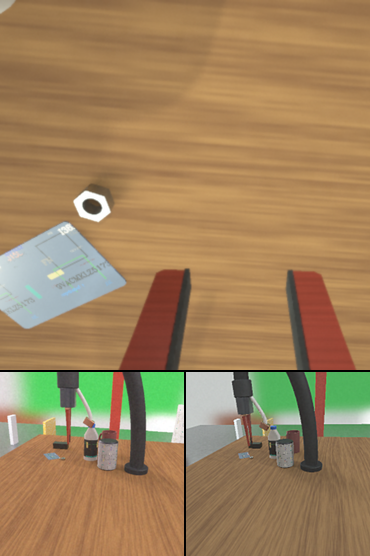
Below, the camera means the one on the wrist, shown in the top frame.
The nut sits 127mm from the gripper's fingertips.
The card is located 174mm from the end effector's fingertips.
